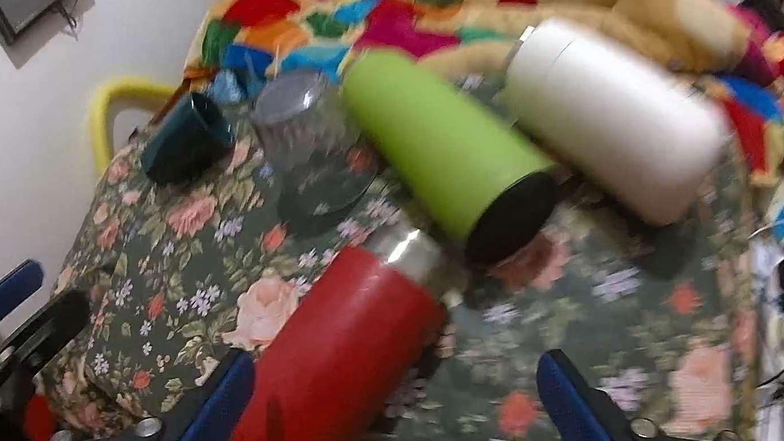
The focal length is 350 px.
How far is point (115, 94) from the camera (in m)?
0.914
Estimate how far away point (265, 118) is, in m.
0.183
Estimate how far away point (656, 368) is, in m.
0.145
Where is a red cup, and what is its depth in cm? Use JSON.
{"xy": [341, 359], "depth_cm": 14.0}
